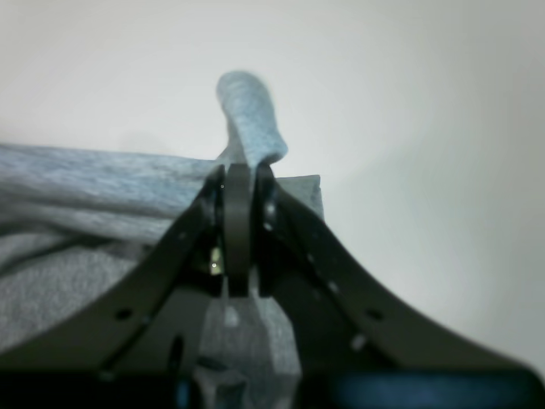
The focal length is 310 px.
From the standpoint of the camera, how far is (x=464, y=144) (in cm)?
26.1

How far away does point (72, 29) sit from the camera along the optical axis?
0.770ft

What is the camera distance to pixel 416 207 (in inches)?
9.74

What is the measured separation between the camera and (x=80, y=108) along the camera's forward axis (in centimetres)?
22.5

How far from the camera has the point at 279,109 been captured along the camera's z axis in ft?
0.804

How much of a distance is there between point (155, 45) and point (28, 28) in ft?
0.309

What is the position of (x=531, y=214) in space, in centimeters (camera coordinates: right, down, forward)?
(21.5, 0.8, 25.9)

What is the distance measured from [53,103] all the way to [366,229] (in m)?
0.250

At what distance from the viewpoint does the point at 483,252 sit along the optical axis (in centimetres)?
25.0

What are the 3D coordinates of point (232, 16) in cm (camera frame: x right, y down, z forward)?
(-3.3, -15.4, 25.4)

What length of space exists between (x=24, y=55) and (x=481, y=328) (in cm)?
40.1

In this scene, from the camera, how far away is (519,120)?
0.272m

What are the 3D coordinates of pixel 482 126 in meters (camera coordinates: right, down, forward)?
(0.178, -0.066, 0.266)

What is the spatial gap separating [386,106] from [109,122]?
8.56 inches

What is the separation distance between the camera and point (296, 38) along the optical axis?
258 millimetres

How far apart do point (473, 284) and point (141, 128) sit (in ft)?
0.920

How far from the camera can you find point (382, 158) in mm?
250

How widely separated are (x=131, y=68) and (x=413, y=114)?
227 mm
